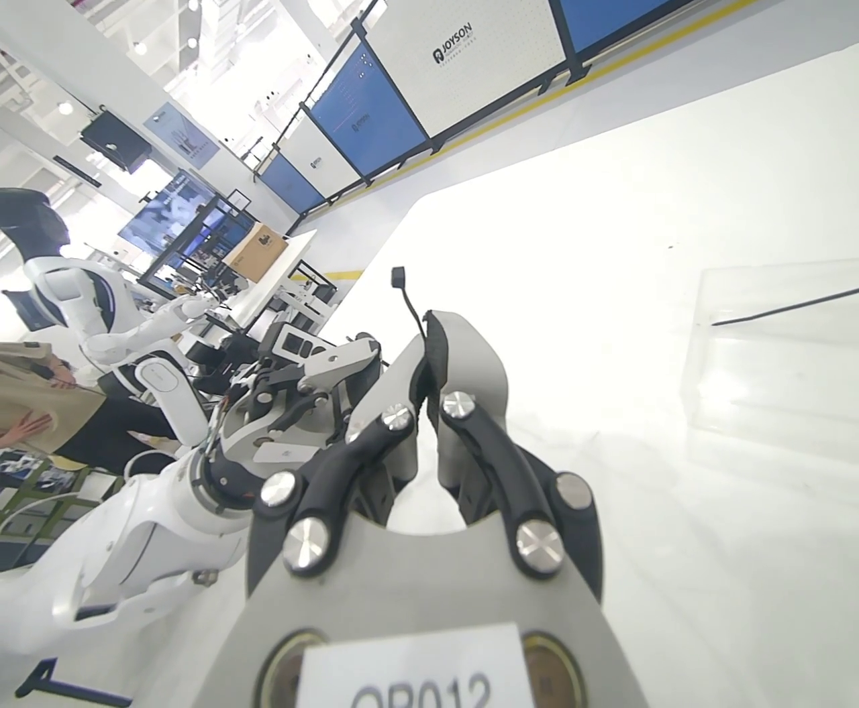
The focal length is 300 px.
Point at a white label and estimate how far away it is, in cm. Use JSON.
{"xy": [475, 667], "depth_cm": 4.5}
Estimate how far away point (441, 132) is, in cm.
264.9
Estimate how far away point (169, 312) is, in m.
1.12
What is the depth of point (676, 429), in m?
0.19
